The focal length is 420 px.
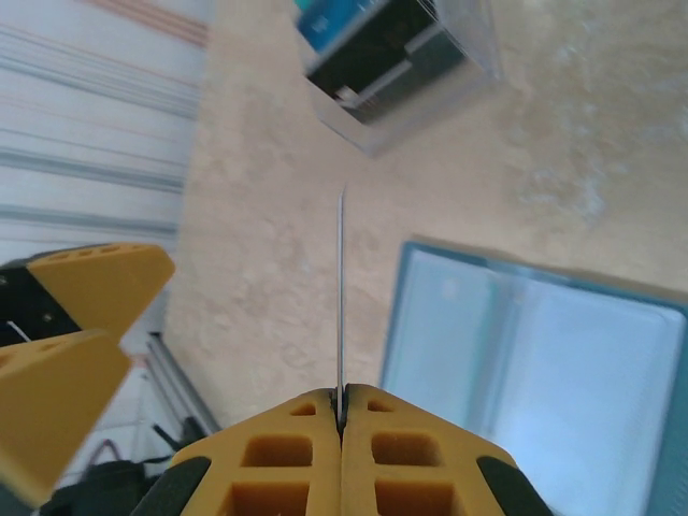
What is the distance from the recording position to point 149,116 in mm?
613

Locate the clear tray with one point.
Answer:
(430,91)

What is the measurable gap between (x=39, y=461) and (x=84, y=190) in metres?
0.583

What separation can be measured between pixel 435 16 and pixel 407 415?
0.206m

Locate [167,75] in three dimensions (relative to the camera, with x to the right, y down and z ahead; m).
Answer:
(-0.253, -0.261, 0.611)

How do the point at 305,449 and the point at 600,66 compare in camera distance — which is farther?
the point at 600,66

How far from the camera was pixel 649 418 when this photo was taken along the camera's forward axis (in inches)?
6.24

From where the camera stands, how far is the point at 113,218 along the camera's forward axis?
62.2 centimetres

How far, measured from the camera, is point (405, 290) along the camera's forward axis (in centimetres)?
25.6

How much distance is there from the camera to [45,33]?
0.520 meters

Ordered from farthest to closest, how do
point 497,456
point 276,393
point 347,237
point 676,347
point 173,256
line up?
point 173,256 → point 276,393 → point 347,237 → point 676,347 → point 497,456

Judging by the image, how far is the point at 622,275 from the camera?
0.578 ft

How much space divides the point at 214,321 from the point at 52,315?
0.964ft

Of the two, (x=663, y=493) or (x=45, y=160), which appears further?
(x=45, y=160)

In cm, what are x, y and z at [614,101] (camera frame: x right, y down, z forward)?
(11.9, -6.7, 18.2)

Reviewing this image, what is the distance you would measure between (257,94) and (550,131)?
32.7 cm

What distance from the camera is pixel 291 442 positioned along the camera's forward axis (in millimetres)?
71

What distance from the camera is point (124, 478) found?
1.274 ft
